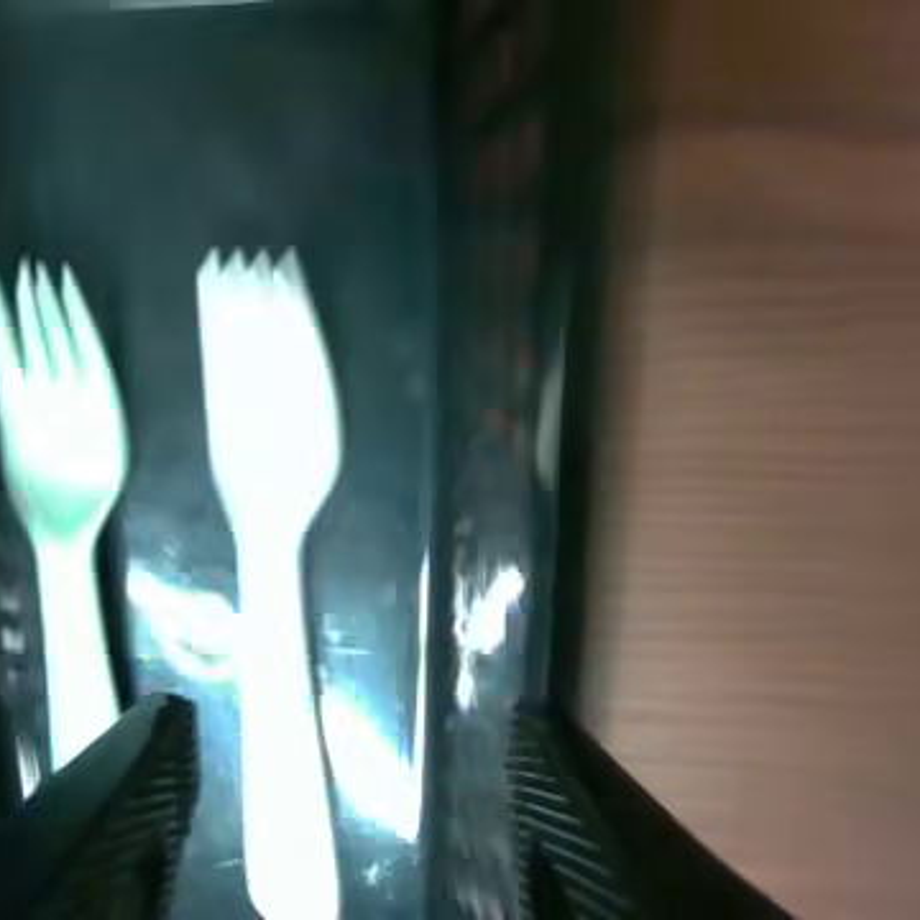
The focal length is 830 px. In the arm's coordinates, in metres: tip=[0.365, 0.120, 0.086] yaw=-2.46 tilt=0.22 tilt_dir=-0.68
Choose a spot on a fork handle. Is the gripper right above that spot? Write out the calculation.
Fork handle: pixel (290, 865)
Going straight down, the gripper lands at: (369, 520)
Offset right in the picture ~ -0.019 m
Offset up in the picture ~ -0.094 m
Picture right, in the arm's axes = (cos(yaw), sin(yaw)) = (cos(-2.46), sin(-2.46)) = (-0.777, -0.630)
Picture up, in the arm's axes = (-sin(yaw), cos(yaw)) = (0.630, -0.777)
Move = offset right * picture right + offset up * picture up = -0.019 * (-0.777, -0.630) + (-0.094) * (0.630, -0.777) = (-0.044, 0.085) m
New position = tip + move = (0.365, 0.120) + (-0.044, 0.085) = (0.321, 0.205) m
Length of the move = sqrt((-0.044)**2 + 0.085**2) = 0.096 m
Lined up (within 0.02 m)? 0.096 >= 0.02, so no
